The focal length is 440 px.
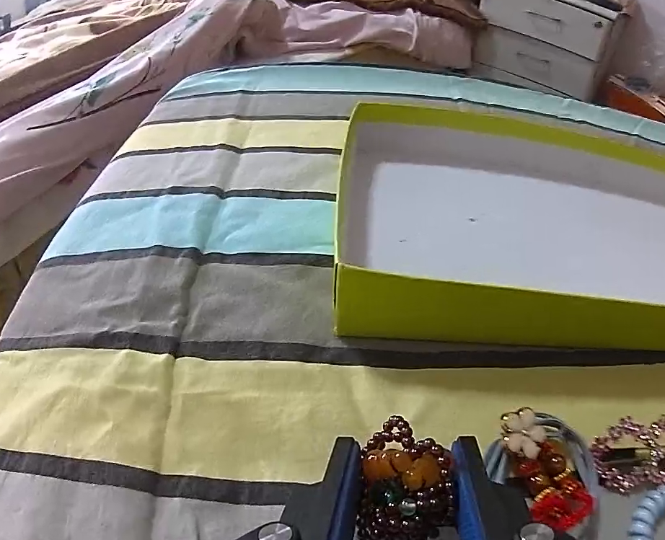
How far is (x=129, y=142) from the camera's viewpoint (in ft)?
0.939

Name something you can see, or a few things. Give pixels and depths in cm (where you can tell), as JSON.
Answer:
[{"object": "rumpled quilt", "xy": [53, 104]}, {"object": "striped bedspread", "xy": [139, 378], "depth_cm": 14.5}, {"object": "dark red beaded bracelet", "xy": [404, 497]}, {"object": "lime-green box", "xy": [557, 317], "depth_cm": 14.6}]

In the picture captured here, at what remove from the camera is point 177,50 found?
554 millimetres

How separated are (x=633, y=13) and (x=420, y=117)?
1.536 metres

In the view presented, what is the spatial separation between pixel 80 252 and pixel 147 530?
5.54 inches

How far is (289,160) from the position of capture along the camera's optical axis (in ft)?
0.849

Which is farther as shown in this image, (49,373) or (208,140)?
(208,140)

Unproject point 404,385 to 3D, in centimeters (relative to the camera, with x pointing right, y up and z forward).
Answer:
(2.5, -4.0, 14.9)

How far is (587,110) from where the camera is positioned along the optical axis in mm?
363

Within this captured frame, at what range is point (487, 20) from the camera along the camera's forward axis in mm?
1119

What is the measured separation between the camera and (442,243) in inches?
7.99

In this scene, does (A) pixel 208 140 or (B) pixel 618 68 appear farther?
(B) pixel 618 68

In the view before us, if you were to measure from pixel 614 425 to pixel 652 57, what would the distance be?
1.639 metres

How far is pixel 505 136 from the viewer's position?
0.830ft

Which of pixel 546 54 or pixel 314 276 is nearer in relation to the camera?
pixel 314 276

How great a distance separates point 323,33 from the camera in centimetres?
83.8

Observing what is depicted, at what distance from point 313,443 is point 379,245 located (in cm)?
9.8

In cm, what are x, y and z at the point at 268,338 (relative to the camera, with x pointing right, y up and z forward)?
(-2.4, -2.5, 16.2)
